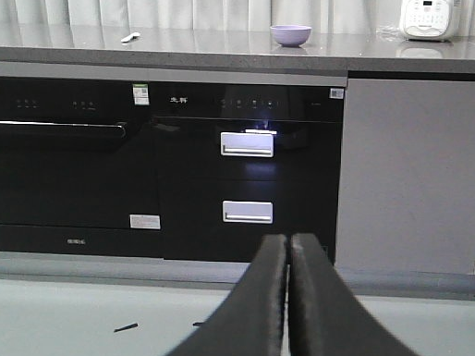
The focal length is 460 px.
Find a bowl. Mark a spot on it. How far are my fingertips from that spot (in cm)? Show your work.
Where the fingertips would meet: at (290, 270), depth ≈ 12.0 cm
Bowl: at (286, 34), depth ≈ 140.9 cm
Forward = object depth - fingertip depth = 140.9 - 12.0 = 128.9 cm
Right of the fingertips ≈ -1.4 cm
Down from the fingertips ≈ -39.9 cm
Total distance = √(forward² + right² + down²) = √(128.9² + (-1.4)² + (-39.9)²) = 134.9 cm
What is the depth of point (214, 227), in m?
1.529
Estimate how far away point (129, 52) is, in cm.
131.9
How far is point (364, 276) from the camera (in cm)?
156.9
